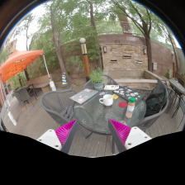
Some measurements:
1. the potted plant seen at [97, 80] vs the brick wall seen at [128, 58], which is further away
the brick wall
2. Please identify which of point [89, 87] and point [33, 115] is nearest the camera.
point [89, 87]
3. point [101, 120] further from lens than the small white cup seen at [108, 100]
no
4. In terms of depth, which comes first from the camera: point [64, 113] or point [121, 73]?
point [64, 113]
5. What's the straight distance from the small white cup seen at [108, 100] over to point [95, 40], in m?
about 2.86 m
